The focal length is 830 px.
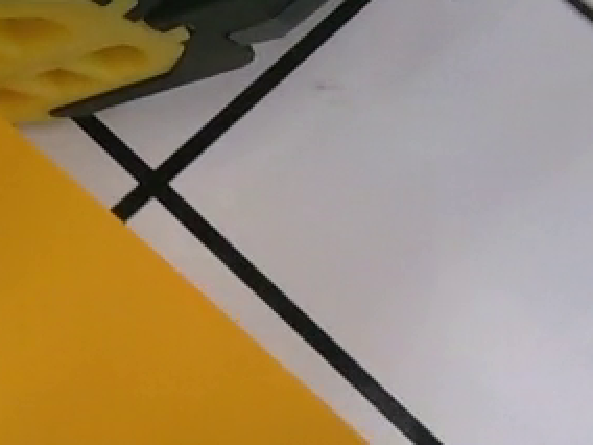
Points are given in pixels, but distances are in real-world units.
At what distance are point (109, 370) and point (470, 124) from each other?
93 millimetres

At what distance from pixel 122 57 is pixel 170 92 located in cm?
4.2

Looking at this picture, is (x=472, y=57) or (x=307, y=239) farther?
(x=472, y=57)

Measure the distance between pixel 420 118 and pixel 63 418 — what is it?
0.315ft

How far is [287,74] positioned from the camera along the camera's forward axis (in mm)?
177

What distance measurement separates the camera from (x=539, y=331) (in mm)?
169

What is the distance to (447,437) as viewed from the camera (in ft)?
0.51

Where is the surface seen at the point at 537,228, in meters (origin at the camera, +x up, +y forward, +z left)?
(-0.002, 0.177, -0.048)

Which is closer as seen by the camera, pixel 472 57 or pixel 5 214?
pixel 5 214

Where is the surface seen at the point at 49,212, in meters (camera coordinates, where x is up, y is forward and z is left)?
(0.002, 0.144, 0.044)

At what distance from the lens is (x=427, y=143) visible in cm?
17.9

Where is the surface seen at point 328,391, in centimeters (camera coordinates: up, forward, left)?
(-3.1, 15.3, -0.6)

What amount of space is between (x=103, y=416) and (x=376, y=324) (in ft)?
0.18

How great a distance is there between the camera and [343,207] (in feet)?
0.55

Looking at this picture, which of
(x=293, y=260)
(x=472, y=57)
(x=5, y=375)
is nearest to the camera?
(x=5, y=375)

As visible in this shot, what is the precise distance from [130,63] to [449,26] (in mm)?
87

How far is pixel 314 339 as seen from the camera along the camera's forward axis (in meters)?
0.16

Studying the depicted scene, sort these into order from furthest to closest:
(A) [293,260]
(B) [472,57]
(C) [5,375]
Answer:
(B) [472,57]
(A) [293,260]
(C) [5,375]

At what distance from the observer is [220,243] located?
6.26 inches

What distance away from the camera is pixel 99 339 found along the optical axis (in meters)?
0.14

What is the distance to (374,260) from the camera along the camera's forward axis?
0.17m

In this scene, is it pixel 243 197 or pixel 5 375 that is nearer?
pixel 5 375

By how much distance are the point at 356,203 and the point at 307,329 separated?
28mm
